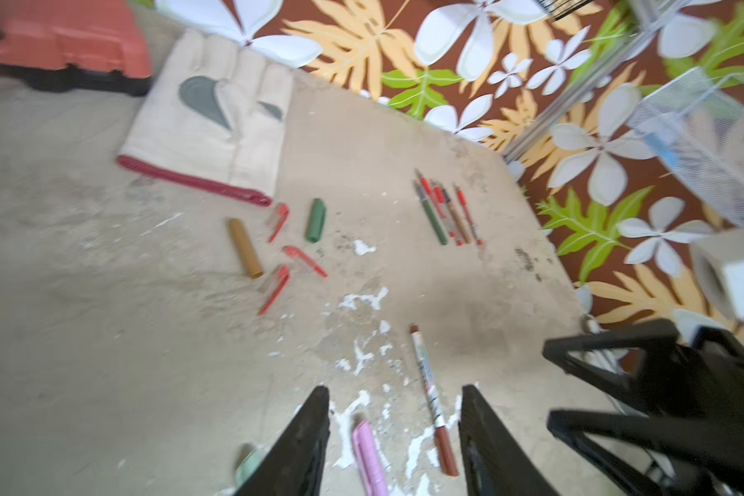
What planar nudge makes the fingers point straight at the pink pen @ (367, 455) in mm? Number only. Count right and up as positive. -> -24, -173
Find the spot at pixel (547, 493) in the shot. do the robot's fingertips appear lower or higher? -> higher
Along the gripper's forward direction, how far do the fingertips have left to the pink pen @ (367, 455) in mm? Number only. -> 76
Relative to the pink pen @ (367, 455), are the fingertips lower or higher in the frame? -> higher
